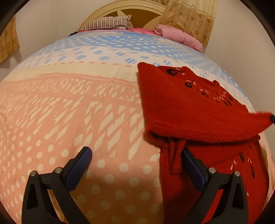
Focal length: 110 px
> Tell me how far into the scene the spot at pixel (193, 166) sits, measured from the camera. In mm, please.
Roughly 75mm from the viewpoint.
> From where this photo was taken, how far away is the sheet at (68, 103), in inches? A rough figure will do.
The camera is 5in from the sheet at (68, 103).
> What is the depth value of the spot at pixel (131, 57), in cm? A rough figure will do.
It's about 27cm away.
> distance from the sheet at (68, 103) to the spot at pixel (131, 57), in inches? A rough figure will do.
Somewhere around 9in.
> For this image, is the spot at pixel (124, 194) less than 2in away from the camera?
no
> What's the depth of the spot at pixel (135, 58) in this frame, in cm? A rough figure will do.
26cm, roughly.
